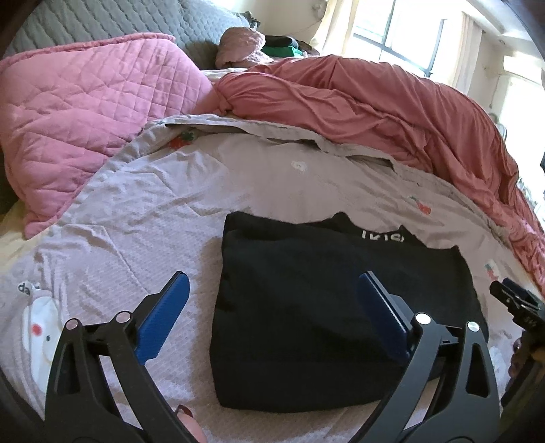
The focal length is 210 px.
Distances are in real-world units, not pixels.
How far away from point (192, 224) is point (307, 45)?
91.49 inches

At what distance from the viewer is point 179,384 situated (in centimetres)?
11.9

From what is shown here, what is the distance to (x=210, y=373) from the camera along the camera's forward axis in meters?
0.136

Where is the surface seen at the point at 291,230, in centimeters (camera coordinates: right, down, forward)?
(2.3, 1.5, 25.2)

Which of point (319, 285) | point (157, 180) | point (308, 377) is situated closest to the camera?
point (308, 377)

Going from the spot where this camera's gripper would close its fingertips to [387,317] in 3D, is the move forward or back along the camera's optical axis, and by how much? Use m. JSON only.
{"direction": "back", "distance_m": 0.057}

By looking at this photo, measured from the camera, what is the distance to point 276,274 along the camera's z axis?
203 mm

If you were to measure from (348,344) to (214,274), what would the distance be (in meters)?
0.155

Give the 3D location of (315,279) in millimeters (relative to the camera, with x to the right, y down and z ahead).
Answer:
(44, 63, 204)

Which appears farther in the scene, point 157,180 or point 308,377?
point 157,180

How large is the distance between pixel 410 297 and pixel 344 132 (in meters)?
0.453

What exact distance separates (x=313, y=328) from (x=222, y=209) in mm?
200

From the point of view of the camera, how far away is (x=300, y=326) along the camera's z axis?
16.3 centimetres

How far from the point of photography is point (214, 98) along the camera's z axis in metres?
0.569

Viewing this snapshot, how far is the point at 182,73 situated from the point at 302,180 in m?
0.479

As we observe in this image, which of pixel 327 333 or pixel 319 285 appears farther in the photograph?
pixel 319 285

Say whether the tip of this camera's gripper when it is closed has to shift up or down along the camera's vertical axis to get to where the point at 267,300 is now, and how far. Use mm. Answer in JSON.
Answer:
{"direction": "down", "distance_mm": 40}

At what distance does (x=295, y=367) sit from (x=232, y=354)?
0.053m

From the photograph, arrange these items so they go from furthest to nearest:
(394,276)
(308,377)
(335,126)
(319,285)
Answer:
(335,126) > (394,276) > (319,285) > (308,377)

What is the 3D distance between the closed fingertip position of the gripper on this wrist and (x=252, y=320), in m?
0.063

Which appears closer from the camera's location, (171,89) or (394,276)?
(394,276)

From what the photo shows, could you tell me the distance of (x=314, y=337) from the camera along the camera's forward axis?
0.511 feet

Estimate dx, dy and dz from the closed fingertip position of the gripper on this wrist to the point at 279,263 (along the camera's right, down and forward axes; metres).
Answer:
(0.007, 0.013, 0.083)

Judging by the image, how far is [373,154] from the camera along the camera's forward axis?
1.626ft

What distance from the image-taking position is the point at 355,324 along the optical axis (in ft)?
0.559

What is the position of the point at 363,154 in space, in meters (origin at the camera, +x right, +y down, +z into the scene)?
(0.240, -0.166, 0.501)

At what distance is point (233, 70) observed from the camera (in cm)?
69.3
